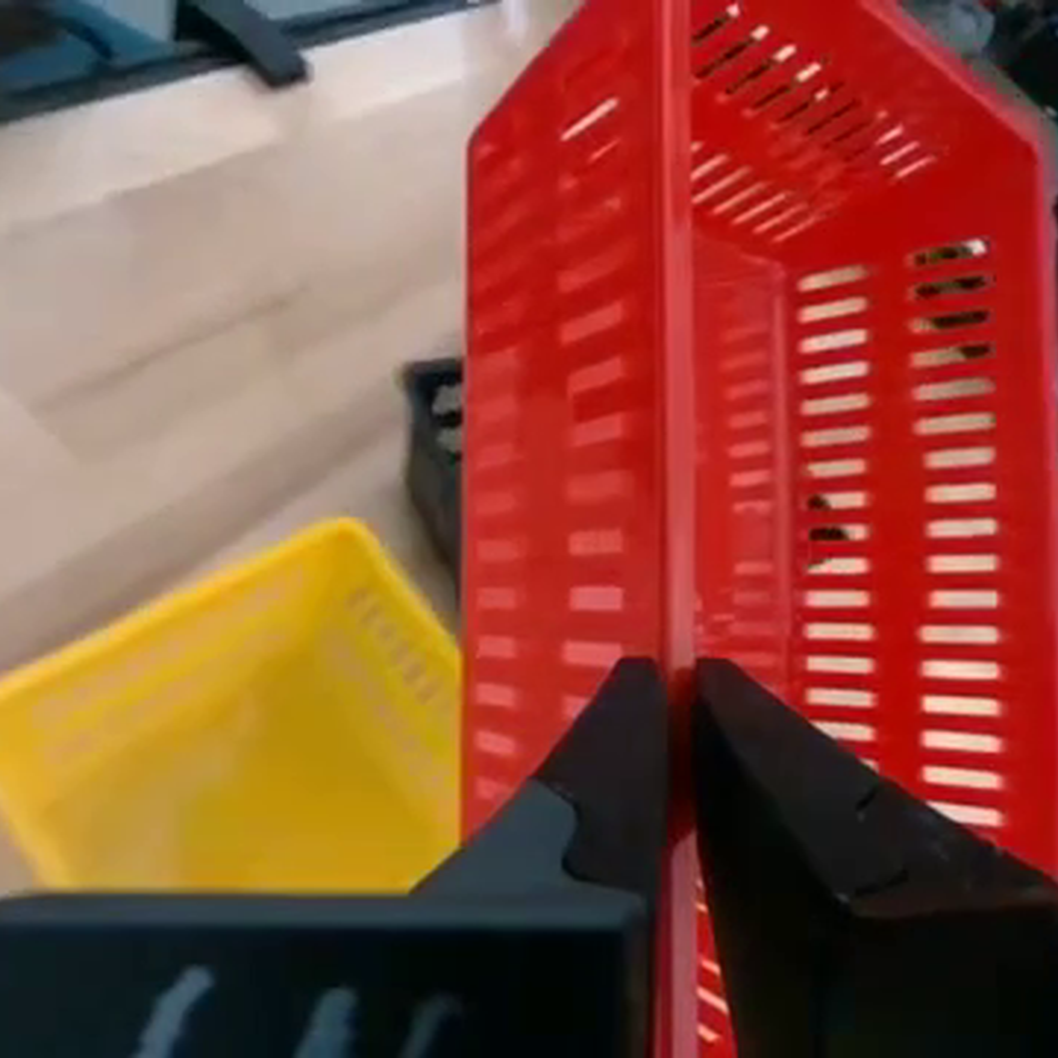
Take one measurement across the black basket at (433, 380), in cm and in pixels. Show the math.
Real size: about 6.4 cm
Edge pixels: (433, 362), (433, 542)
Apparent size = 542 - 362 = 180 px
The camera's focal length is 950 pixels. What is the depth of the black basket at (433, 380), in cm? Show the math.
Depth = focal length * real size / apparent size = 950 * 6.4 / 180 = 33.8 cm
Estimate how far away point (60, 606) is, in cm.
27.6
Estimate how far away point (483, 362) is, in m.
0.149
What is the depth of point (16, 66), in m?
0.354
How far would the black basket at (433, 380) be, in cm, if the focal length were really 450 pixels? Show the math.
Depth = focal length * real size / apparent size = 450 * 6.4 / 180 = 16.0 cm
